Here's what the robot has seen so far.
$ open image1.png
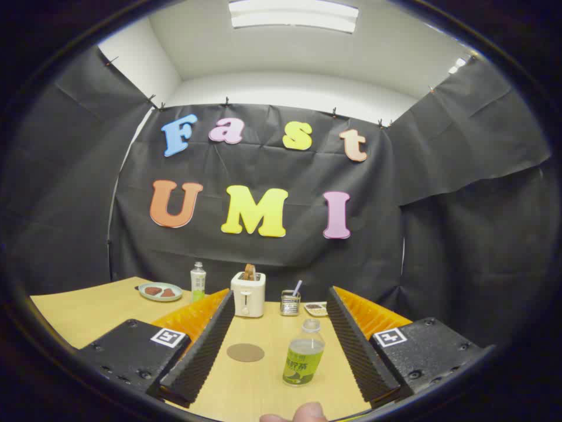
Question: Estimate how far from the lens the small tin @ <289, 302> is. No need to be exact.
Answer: It's 65 cm away.

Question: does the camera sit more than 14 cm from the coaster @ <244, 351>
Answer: yes

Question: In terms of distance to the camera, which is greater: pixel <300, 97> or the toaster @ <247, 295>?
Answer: The more distant is pixel <300, 97>.

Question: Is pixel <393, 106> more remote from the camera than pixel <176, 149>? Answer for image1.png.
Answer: yes

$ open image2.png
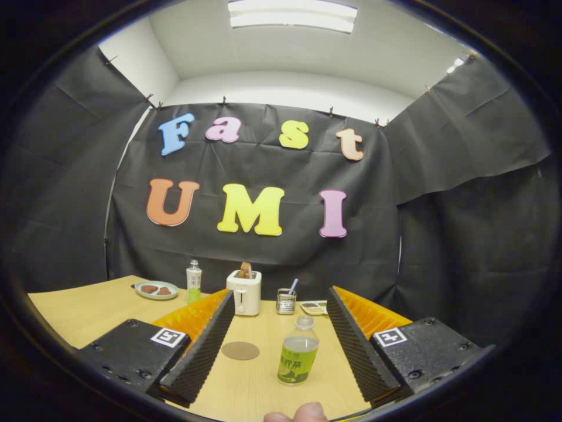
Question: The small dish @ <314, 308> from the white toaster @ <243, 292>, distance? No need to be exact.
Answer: About 31 cm apart.

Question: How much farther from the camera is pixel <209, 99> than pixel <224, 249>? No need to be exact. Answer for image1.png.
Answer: Looks like 25 cm.

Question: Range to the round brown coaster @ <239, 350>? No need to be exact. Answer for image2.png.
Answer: About 34 cm.

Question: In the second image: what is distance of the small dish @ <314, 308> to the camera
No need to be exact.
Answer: 67 cm or so.

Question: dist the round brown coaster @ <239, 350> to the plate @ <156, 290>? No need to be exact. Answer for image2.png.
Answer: Approximately 53 cm.

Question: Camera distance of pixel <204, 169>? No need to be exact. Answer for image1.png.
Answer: Roughly 99 cm from the viewpoint.

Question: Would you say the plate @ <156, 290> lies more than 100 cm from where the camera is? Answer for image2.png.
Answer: no

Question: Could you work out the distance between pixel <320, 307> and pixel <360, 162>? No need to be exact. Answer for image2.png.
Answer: Just about 95 cm.

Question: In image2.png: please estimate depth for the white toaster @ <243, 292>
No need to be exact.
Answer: I'd estimate 60 cm.

